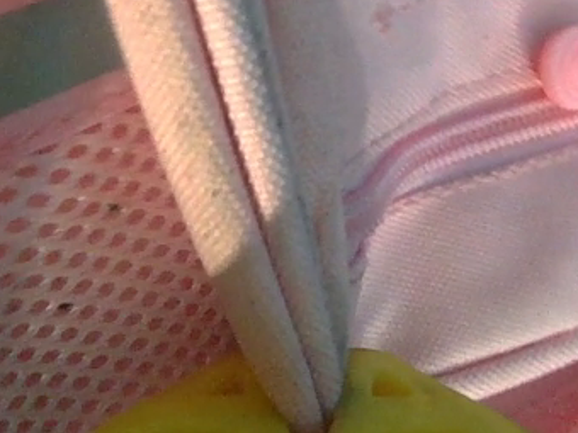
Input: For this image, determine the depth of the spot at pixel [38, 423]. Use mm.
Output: ~83 millimeters
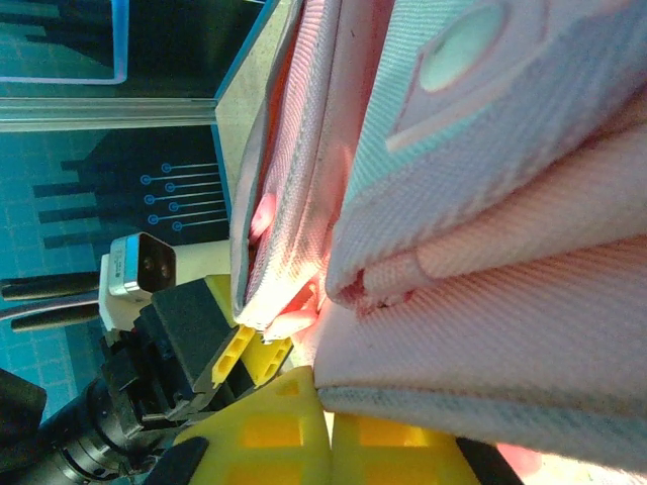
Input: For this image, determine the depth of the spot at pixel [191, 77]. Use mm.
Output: ~646 millimeters
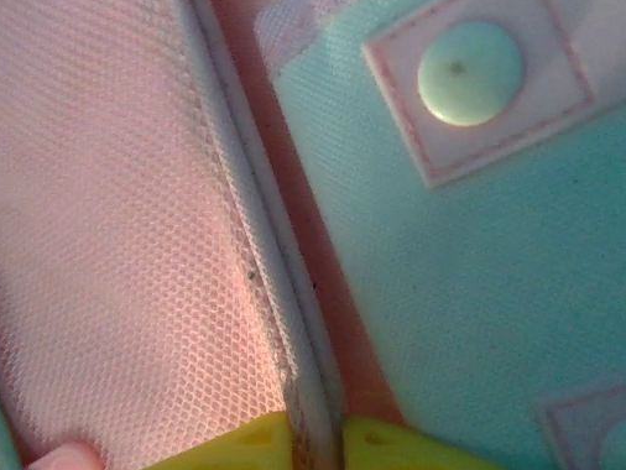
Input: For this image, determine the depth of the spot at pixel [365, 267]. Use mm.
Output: ~77 millimeters
